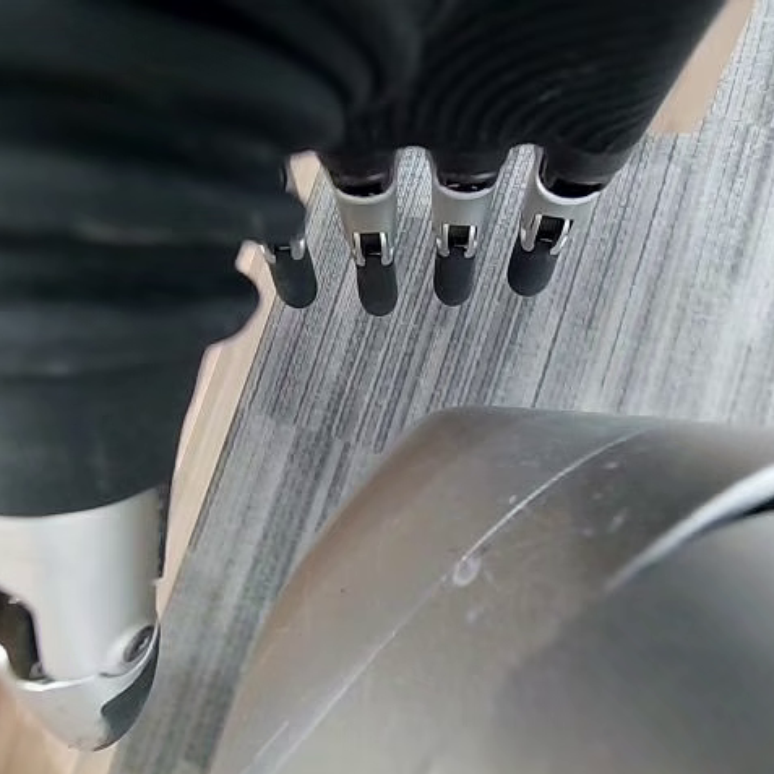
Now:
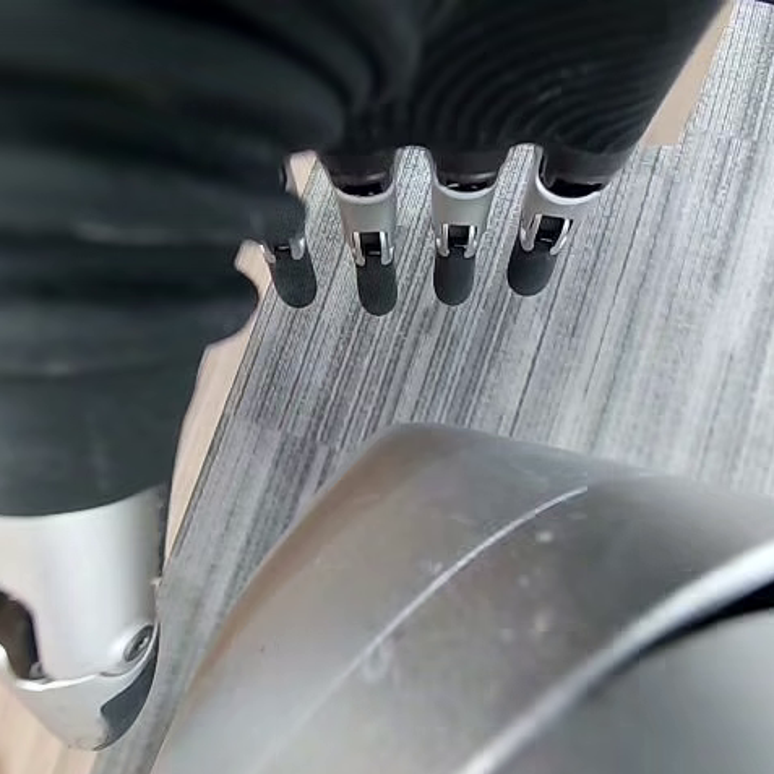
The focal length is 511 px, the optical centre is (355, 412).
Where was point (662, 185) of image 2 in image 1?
[680, 174]
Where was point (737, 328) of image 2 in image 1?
[755, 319]
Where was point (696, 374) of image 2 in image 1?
[714, 365]
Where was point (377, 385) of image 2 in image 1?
[391, 379]
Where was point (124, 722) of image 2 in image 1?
on the gripper
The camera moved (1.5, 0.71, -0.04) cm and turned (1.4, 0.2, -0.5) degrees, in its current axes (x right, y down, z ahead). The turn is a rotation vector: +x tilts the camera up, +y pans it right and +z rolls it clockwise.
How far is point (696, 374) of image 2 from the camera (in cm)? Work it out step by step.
Same point in image 1: (714, 365)
Lens distortion: small
With the camera's turn undone = (714, 365) rotated by (-1.4, -0.2, 0.5) degrees = (711, 381)
Disparity in x = 711 − 696 = 15 px
Pixels from centre = 711 − 355 = 356 px
Depth = (focal length × move right − pixels from centre × move ahead) / disparity = (511 × 1.5 − 356 × (-0.04)) / 15 = (766.5 − (-14.24)) / 15 = 780.74 / 15 = 52.0 cm
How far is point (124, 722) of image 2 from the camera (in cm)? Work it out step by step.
Same point in image 1: it moves with the camera, so can't triangulate
Depth by eye ≈ 10.0 cm
